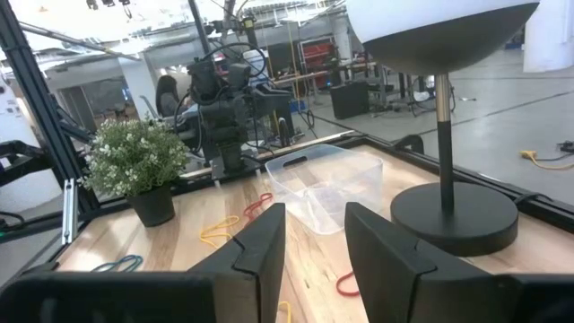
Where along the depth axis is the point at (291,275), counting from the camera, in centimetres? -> 36.9
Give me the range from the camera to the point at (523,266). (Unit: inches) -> 12.0
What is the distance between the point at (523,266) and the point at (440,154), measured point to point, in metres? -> 0.148
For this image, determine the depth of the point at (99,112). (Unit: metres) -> 3.955
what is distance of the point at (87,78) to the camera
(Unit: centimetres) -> 383.8
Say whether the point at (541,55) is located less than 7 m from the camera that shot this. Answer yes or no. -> yes
